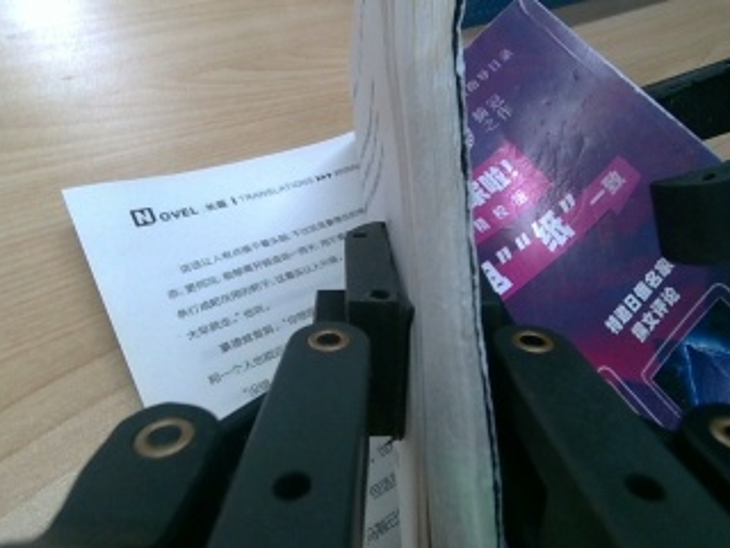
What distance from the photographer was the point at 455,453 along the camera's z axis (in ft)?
0.231

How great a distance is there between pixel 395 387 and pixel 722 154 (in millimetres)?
234

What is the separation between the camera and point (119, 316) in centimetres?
13.4

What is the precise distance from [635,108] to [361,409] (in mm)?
150

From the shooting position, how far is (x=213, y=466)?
60mm

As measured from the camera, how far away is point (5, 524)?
0.335 feet

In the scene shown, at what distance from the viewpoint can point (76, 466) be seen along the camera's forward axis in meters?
0.111

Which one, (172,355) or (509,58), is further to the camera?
(509,58)

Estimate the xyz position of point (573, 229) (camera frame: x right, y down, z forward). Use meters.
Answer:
(0.068, -0.014, 0.160)

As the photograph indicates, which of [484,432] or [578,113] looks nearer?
[484,432]

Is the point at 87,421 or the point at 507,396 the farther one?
the point at 87,421

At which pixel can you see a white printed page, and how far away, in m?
(217, 261), 0.150 m

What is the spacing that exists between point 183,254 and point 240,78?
98 millimetres

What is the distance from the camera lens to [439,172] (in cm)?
7.5

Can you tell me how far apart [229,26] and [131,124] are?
85 mm

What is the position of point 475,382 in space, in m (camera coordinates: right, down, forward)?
(0.016, 0.015, 0.070)

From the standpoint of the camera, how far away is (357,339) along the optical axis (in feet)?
0.255

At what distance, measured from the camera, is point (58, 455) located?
0.111 metres
